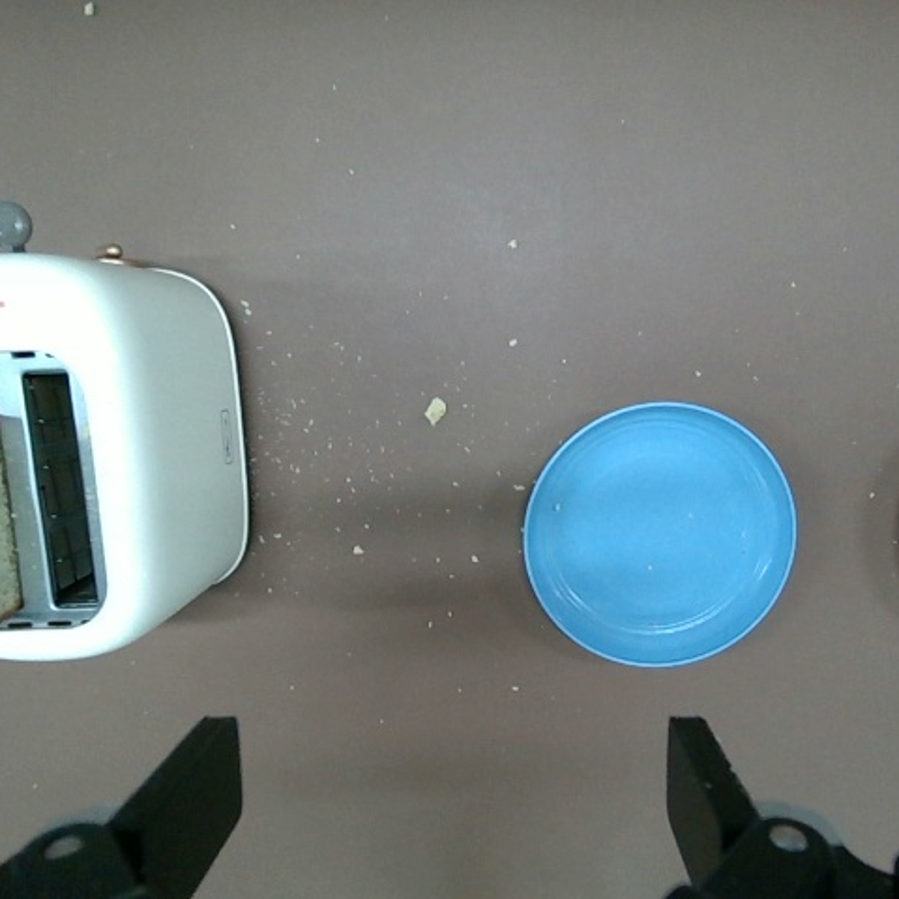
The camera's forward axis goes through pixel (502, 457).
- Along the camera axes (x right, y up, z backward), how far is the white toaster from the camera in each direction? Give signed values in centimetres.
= [-20.9, 5.2, -37.2]
